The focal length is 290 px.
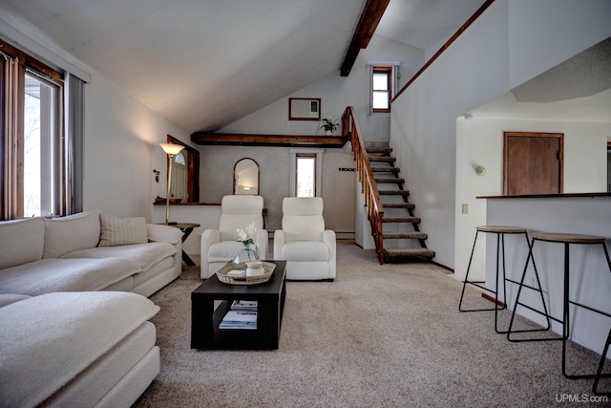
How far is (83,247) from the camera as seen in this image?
2762 mm

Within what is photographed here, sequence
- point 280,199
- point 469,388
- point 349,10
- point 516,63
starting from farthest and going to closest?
point 280,199
point 349,10
point 516,63
point 469,388

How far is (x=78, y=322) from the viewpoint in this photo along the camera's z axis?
1080 millimetres

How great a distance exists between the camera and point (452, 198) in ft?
12.7

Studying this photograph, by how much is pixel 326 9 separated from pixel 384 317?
14.9 feet

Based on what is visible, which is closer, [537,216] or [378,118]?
[537,216]

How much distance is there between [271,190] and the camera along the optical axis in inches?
295

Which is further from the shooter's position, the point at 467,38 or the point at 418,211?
the point at 418,211

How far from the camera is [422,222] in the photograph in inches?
191

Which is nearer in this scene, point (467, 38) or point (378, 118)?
point (467, 38)

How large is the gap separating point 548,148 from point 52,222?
550 cm

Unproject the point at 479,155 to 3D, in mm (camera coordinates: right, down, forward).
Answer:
(2230, -623, 3689)

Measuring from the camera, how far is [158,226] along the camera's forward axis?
3527 millimetres

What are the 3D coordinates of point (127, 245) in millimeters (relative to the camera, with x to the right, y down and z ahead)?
(-1913, 441, 3098)

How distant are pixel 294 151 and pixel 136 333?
645 centimetres

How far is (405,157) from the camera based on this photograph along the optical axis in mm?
5621

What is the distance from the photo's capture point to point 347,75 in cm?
764

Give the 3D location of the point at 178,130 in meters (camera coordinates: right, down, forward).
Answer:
(-2.59, -1.49, 5.86)

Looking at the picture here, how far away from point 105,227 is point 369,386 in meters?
2.95

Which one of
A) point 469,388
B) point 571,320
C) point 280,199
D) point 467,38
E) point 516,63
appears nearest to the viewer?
point 469,388

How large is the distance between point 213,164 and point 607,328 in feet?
23.9

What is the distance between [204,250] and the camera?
3.39m

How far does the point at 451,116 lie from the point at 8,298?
4.48m
